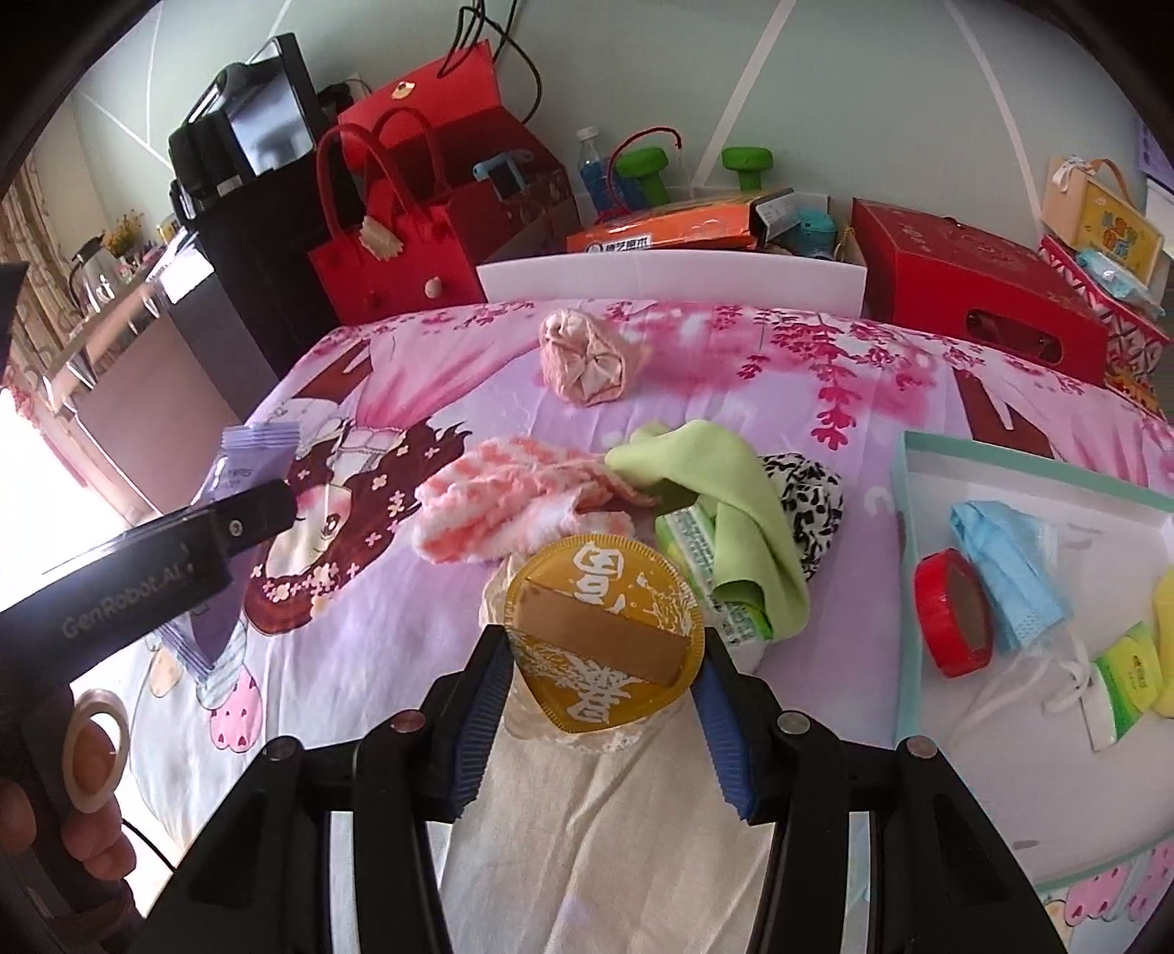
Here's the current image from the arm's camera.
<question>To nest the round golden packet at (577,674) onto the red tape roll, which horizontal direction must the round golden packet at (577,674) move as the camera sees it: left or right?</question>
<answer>right</answer>
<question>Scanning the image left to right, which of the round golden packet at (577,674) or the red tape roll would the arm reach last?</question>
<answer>the red tape roll</answer>
